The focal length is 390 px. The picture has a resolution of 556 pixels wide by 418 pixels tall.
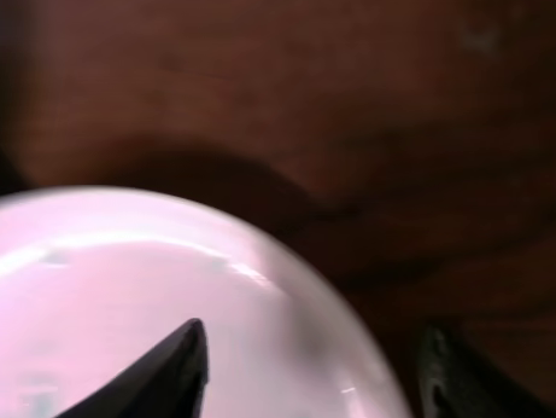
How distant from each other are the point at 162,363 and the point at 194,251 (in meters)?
0.07

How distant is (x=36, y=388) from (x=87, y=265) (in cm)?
5.1

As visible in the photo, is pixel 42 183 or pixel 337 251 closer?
pixel 337 251

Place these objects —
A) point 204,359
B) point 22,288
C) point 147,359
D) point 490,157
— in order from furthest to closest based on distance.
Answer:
1. point 22,288
2. point 490,157
3. point 204,359
4. point 147,359

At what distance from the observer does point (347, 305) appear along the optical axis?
0.415 ft

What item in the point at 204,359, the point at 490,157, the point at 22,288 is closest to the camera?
the point at 204,359

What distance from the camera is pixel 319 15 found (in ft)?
0.46

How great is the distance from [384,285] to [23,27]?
0.613 feet

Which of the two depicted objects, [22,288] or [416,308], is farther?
[22,288]

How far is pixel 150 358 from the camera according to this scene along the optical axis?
7.5 centimetres

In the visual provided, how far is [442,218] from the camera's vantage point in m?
0.12

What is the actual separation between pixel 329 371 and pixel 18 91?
170 mm

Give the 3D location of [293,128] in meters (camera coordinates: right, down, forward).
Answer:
(0.006, -0.028, 0.139)

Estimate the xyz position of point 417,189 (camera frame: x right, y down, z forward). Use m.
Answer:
(0.046, -0.006, 0.125)

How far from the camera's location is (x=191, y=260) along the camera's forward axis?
140mm

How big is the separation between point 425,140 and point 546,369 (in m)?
0.08

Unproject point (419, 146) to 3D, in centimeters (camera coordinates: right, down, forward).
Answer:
(4.7, -2.1, 12.6)

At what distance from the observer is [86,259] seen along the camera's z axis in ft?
0.49

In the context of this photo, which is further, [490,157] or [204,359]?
[490,157]

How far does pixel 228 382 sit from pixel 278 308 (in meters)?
0.03

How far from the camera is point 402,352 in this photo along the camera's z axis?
0.12 metres

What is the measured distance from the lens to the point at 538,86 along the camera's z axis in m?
0.12

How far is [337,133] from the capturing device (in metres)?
0.13
